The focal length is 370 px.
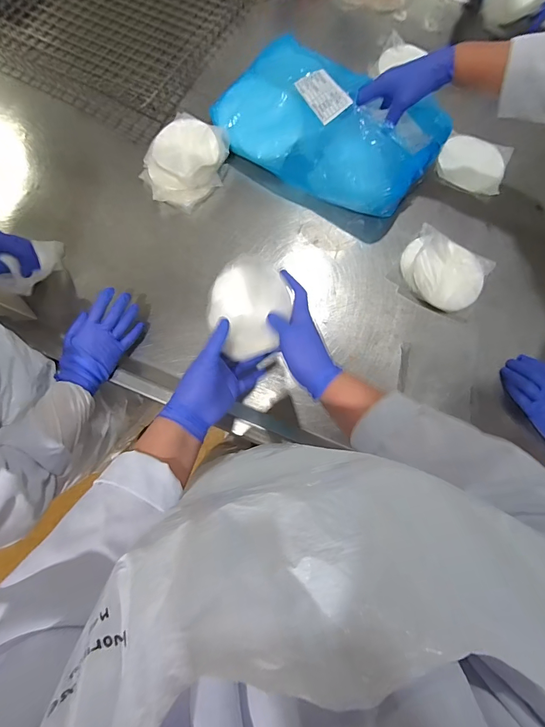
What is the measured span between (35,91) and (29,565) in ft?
2.954

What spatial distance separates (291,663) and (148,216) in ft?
2.409

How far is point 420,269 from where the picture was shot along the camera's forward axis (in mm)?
668

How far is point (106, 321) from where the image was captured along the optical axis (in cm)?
58.8

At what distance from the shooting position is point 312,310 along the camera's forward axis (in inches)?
26.24

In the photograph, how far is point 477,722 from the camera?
4.88 inches

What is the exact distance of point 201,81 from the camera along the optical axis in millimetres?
782

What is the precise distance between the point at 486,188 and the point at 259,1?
0.660 meters

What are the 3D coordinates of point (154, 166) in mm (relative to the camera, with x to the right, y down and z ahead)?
(-216, -361, 682)

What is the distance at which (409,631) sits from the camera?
0.482 feet

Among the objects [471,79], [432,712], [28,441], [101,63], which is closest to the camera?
[432,712]

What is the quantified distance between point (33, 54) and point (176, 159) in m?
0.437

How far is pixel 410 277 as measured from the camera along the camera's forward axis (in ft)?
2.198

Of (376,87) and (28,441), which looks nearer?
(28,441)

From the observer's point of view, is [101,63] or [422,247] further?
[101,63]

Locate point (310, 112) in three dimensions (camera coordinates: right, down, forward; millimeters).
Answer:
(67, -442, 658)

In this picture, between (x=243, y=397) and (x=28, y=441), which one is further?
(x=243, y=397)

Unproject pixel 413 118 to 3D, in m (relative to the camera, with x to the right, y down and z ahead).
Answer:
(0.255, -0.441, 0.673)

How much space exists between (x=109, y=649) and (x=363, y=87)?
78.0 cm

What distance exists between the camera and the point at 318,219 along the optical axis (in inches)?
27.09

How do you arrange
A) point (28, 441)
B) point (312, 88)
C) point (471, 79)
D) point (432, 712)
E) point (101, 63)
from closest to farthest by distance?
point (432, 712), point (28, 441), point (471, 79), point (312, 88), point (101, 63)

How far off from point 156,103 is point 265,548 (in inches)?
34.07

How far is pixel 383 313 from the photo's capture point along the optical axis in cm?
66.8
